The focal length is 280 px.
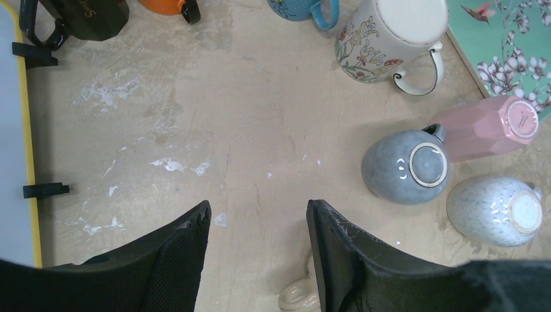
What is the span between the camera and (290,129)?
386 millimetres

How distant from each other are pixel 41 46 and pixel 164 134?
15.7 cm

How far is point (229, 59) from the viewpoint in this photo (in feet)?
1.24

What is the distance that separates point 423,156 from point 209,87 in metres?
0.28

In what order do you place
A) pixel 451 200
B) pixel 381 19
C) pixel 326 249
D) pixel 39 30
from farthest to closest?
pixel 451 200 → pixel 39 30 → pixel 381 19 → pixel 326 249

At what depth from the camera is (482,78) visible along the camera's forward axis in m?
0.46

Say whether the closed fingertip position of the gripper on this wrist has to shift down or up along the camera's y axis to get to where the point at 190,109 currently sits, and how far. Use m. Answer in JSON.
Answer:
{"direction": "up", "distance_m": 0.088}

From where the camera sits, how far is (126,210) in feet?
1.08

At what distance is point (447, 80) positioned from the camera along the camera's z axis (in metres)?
0.45

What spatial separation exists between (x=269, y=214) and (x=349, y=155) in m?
0.14

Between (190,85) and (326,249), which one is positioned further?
(190,85)

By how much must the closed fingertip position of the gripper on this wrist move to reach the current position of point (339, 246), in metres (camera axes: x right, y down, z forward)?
(0.027, 0.004, -0.056)

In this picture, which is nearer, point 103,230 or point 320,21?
point 103,230

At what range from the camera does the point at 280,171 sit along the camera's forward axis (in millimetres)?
375

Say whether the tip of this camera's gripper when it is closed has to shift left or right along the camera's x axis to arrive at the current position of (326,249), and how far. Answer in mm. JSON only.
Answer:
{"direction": "right", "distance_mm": 27}

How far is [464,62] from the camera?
0.46 metres

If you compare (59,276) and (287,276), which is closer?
(59,276)

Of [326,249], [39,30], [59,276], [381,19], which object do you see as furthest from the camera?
[39,30]

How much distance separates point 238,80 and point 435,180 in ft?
0.91

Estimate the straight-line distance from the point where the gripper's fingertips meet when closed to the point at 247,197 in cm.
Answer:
21.8

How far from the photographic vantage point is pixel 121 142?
0.34m

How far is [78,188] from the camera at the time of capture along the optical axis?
0.32 m

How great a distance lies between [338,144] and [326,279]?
0.977 ft

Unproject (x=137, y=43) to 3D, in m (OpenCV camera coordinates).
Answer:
(-0.183, -0.147, 0.356)

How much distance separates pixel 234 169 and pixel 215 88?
0.11 meters

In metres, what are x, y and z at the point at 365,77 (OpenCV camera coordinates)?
(0.124, -0.117, 0.403)

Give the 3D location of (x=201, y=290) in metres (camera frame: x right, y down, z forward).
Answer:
(-0.095, 0.160, 0.337)
